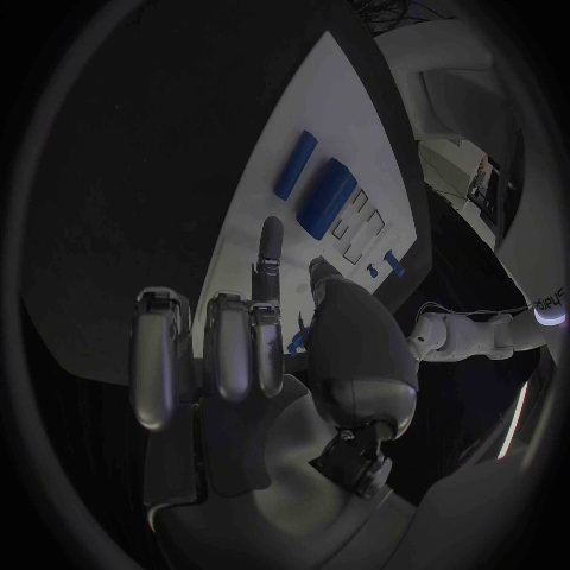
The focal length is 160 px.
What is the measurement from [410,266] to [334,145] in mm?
432

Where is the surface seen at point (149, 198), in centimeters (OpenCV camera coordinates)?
(-11.6, -6.0, 10.4)

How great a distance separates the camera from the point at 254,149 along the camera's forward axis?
0.367 feet

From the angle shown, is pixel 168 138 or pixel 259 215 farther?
pixel 259 215

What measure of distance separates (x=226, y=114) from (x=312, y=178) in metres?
0.093

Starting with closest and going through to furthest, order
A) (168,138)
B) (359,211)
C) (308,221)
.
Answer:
(168,138) → (308,221) → (359,211)

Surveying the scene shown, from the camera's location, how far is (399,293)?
500 millimetres

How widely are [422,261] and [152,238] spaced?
2.240ft

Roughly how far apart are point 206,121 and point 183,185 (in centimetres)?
4.7

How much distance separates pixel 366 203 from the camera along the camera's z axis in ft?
0.553

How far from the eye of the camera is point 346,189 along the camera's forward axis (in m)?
0.126

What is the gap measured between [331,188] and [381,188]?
0.372 feet

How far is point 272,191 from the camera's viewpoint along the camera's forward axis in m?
0.139

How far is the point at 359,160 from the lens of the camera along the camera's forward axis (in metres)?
0.146

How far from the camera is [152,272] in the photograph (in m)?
0.143

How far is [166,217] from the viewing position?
0.120 metres

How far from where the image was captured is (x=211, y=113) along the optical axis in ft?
0.288

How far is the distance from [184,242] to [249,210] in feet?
0.231

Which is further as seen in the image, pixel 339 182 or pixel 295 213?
pixel 295 213

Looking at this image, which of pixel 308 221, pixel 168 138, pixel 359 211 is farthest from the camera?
pixel 359 211

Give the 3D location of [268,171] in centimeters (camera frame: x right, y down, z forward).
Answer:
(-1.1, -7.9, 12.7)

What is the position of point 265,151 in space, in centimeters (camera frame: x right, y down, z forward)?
(-1.3, -8.9, 11.5)

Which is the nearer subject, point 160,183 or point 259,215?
point 160,183
